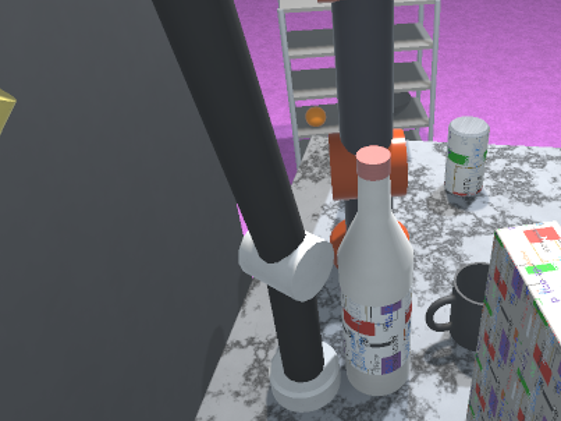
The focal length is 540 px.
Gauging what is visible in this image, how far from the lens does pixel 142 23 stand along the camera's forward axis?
2.793 ft

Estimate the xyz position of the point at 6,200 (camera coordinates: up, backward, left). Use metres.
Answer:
(0.011, -0.628, 0.277)

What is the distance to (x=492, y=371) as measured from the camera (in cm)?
46.2

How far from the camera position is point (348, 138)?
0.655 meters

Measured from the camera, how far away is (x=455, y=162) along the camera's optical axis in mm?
844

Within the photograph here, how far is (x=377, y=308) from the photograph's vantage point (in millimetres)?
525

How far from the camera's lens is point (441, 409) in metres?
0.587

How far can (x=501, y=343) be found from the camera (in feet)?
1.402

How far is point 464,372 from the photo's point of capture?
0.618 m

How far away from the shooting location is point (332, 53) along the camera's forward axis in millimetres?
1871
